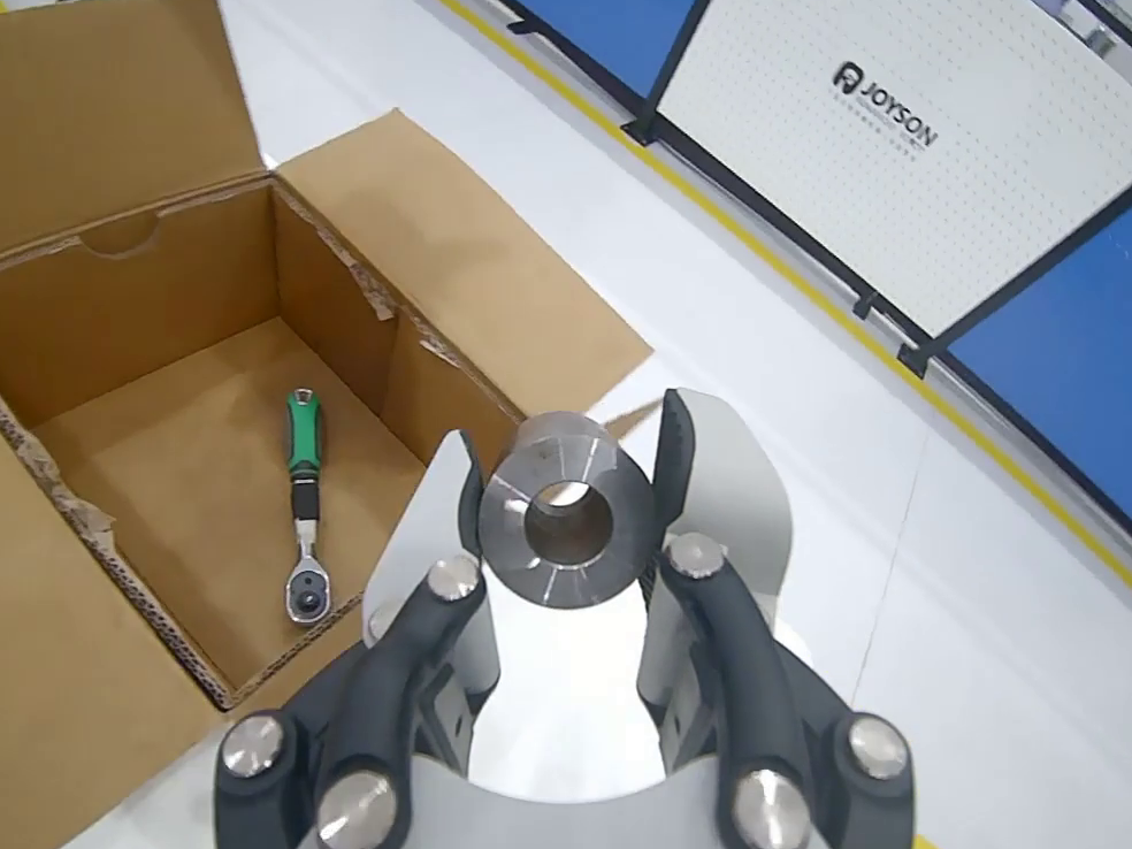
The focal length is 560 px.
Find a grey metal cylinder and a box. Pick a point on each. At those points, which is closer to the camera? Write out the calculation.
Grey metal cylinder: at (568, 535), depth ~ 11.6 cm
Box: at (108, 323), depth ~ 39.5 cm
Depths: 11.6 < 39.5
Closer to the camera: grey metal cylinder
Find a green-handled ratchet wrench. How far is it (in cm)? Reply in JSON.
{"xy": [308, 589], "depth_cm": 40.7}
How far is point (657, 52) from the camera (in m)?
2.178
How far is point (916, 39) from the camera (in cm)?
171.0
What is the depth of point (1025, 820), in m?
1.265
